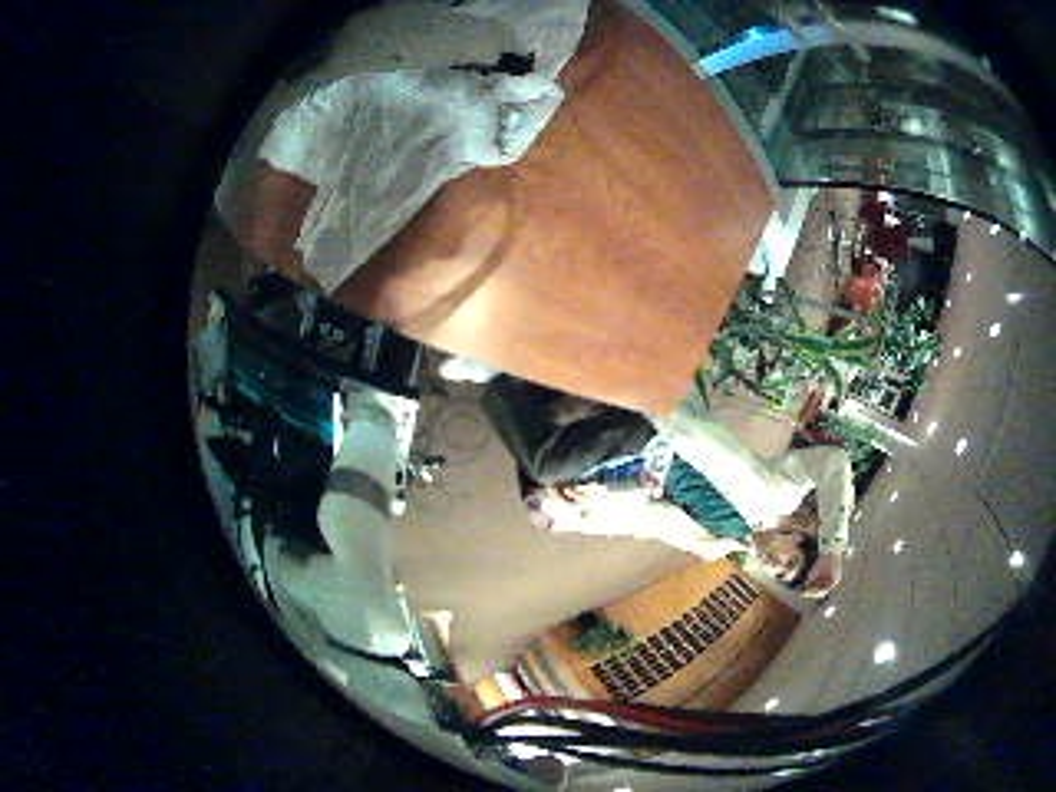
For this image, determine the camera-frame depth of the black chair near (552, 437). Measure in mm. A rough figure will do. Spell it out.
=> Six hundred eighty-three millimetres.
